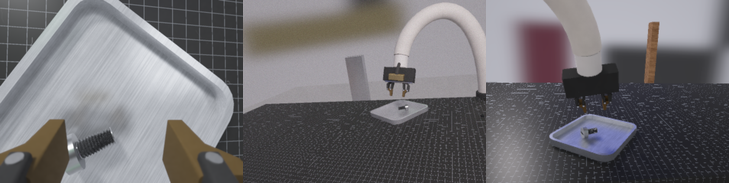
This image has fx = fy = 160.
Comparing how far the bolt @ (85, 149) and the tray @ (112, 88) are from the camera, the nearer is the bolt.
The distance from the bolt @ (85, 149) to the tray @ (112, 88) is 0.059 m.
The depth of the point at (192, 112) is 0.166 m.
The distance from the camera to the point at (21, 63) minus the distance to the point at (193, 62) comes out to -0.025 m.
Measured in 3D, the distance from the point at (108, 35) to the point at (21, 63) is 0.081 m.
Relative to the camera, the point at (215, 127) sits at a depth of 0.158 m.
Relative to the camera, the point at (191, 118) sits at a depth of 0.166 m.
